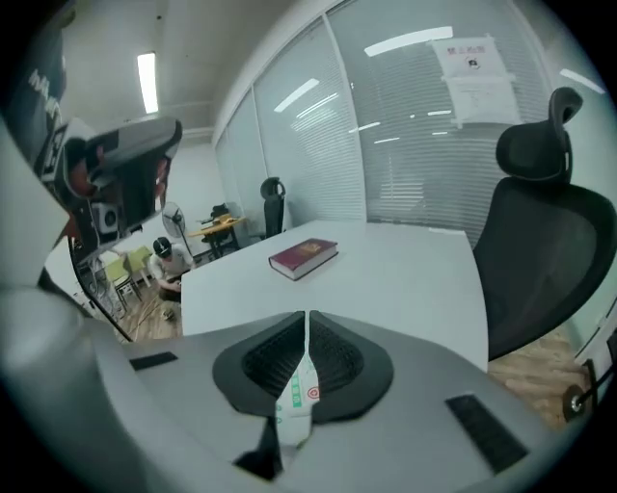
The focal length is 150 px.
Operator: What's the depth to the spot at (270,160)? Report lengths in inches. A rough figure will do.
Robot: 54
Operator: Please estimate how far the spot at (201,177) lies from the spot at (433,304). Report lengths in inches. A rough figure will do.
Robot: 157
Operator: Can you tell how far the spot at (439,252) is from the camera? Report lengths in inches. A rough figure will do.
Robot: 16
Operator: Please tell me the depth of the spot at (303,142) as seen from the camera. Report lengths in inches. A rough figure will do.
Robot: 39
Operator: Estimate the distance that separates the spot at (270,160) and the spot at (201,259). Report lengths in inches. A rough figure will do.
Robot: 108
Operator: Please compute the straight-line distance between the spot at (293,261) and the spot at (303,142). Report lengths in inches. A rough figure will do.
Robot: 39
